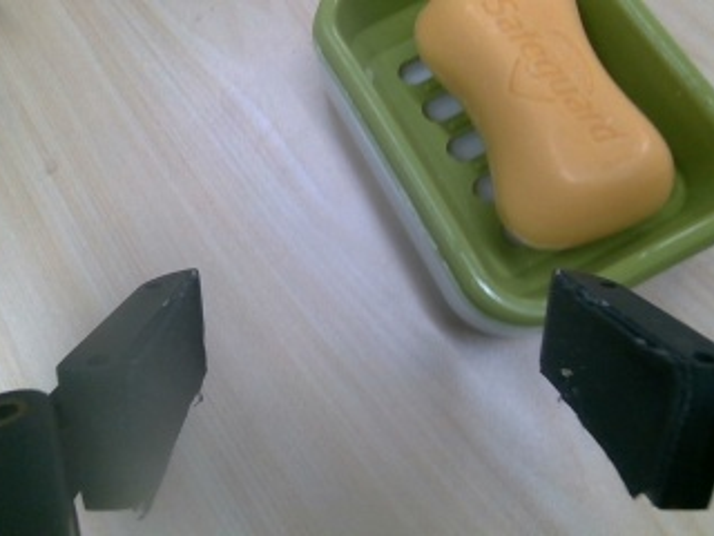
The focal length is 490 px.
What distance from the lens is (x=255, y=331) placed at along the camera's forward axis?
0.547 ft

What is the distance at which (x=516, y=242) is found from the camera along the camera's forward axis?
0.162 m

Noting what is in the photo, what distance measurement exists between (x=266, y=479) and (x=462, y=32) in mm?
152

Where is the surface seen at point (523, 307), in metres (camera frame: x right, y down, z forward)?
(0.044, 0.010, 0.132)

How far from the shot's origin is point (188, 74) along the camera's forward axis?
0.627 feet

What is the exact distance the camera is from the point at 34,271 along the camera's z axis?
17.4cm

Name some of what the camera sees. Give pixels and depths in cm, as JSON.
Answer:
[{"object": "orange waisted soap bar", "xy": [543, 119], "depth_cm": 13.6}]

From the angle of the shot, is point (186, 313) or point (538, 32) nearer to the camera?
point (186, 313)

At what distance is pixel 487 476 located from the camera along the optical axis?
15.5cm

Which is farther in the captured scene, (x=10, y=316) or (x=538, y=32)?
(x=10, y=316)

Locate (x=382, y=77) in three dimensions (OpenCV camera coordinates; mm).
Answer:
(9, -70, 177)

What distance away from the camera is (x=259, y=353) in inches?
6.50

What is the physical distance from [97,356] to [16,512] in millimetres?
24

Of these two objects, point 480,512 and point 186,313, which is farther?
point 480,512

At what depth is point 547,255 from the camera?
0.160 metres

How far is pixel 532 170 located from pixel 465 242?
0.027 meters

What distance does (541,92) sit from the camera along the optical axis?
138 millimetres

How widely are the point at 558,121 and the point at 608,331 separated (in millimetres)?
76
